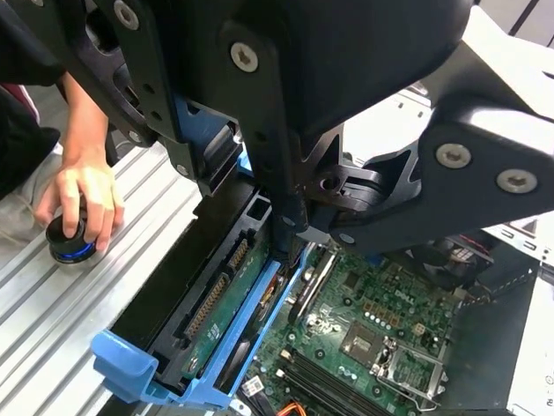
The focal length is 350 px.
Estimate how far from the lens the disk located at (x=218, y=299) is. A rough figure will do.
It's 12 cm away.
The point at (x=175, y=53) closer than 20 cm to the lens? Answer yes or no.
Yes
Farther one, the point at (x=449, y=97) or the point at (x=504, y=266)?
The more distant is the point at (x=504, y=266).
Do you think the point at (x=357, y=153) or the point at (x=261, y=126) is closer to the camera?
The point at (x=261, y=126) is nearer the lens.
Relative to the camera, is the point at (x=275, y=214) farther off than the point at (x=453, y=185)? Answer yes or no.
Yes
